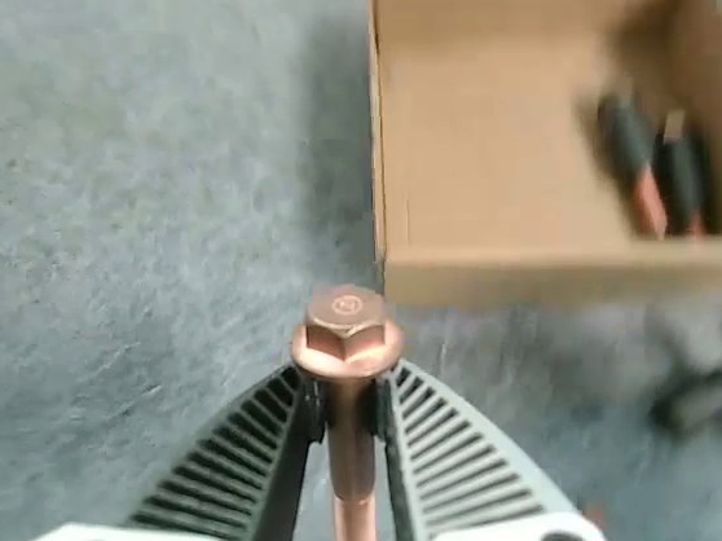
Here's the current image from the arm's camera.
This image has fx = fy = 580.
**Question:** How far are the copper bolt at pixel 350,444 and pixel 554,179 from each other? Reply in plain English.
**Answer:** Close to 20.5 cm.

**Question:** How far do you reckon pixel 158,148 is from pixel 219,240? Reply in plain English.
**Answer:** I get 6.8 cm.

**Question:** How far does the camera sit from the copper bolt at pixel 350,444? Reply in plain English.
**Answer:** Its depth is about 12.2 cm.

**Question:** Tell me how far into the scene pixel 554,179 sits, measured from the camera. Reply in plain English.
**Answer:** Looks like 28.5 cm.

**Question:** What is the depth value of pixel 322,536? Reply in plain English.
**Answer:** Close to 23.0 cm.

